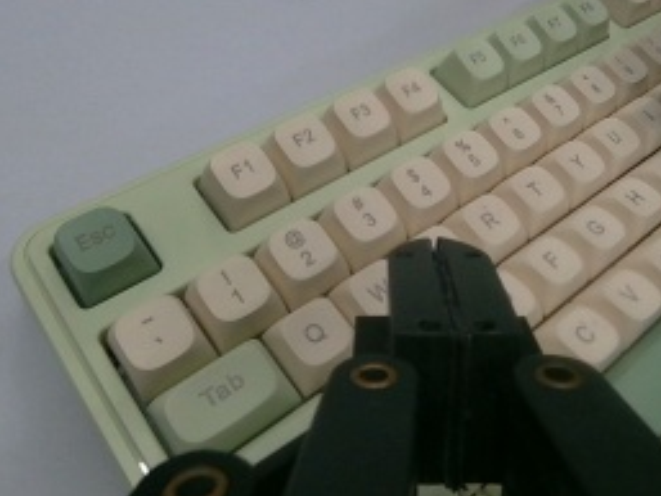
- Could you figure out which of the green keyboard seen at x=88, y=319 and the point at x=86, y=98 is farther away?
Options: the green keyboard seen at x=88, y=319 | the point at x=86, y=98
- the point at x=86, y=98
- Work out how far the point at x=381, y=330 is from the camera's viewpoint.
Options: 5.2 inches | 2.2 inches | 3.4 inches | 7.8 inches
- 3.4 inches
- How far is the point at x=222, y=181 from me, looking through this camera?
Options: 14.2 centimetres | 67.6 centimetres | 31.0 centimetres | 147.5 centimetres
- 14.2 centimetres
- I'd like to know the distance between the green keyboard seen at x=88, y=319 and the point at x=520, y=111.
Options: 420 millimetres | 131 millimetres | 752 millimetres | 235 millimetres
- 131 millimetres
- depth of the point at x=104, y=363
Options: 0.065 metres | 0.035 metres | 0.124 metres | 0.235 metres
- 0.124 metres
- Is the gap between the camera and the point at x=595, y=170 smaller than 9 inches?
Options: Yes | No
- Yes
